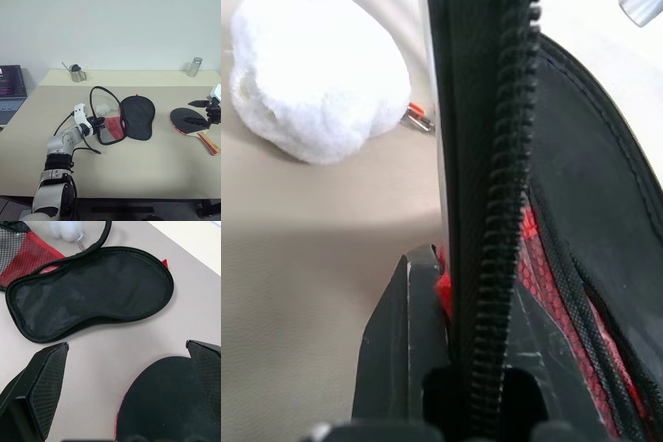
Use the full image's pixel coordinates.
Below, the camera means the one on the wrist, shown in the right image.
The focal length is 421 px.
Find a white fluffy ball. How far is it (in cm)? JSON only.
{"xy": [315, 93], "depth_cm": 14.1}
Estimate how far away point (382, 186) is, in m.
0.17
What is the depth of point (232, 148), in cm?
15.0
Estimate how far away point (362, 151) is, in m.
0.18
